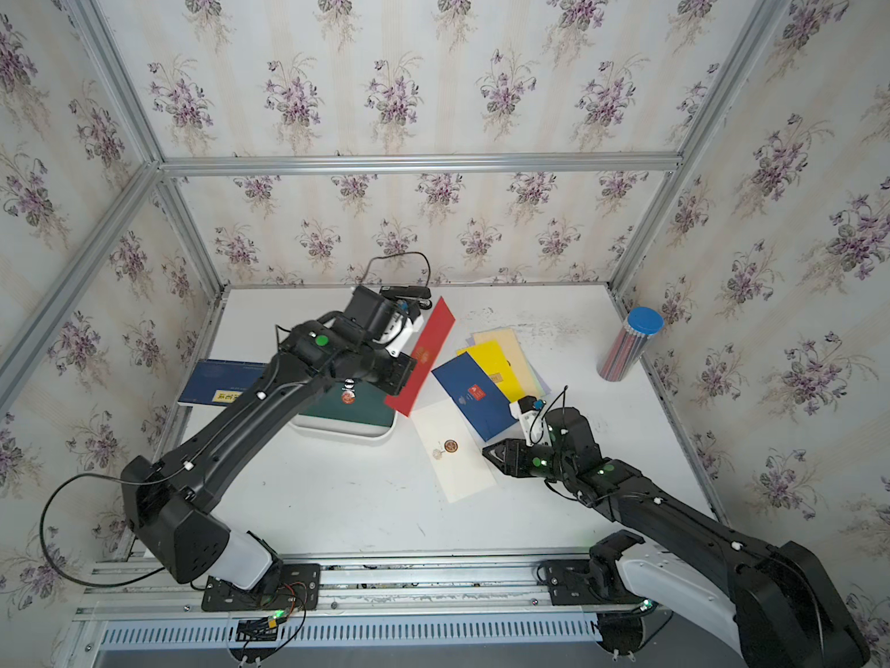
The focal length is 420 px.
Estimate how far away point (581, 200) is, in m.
1.080
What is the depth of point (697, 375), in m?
0.966
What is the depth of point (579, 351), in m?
1.100
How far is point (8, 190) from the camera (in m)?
0.619
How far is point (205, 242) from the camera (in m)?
1.142
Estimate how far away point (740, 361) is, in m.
0.850
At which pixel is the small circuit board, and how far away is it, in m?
(256, 627), 0.717 m
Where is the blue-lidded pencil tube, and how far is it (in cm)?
(621, 353), 95.3 cm
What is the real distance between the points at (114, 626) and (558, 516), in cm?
81.9
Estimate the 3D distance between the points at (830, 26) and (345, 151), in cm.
87.6
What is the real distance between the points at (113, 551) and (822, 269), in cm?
136.4
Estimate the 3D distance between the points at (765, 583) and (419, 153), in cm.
92.2
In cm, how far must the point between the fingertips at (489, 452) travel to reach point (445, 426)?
13.1
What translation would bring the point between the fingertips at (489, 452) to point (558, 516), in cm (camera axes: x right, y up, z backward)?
13.4, -12.0, 2.0
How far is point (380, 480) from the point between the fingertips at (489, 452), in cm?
23.2
